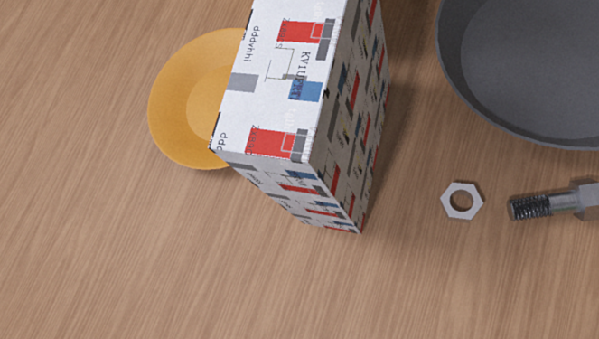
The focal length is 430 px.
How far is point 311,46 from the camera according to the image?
0.796 ft

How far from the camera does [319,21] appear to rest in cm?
24.7

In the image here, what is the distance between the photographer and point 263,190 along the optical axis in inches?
12.44

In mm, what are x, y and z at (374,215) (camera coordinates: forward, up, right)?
(413, -44, 73)

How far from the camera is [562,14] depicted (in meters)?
0.422

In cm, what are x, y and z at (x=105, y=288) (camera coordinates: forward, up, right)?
(46.5, -12.5, -20.2)

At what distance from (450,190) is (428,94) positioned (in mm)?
110

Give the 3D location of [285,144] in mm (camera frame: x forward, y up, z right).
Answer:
(227, 13, -7)

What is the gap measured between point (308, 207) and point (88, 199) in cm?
29.9

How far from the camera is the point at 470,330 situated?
36.0 centimetres

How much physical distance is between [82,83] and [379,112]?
39.4cm

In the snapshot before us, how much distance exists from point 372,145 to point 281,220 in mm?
120

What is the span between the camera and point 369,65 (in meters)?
0.332

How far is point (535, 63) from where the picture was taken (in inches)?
16.26

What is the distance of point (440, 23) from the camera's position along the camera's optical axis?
41.3 cm

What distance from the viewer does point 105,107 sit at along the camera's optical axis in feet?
1.791
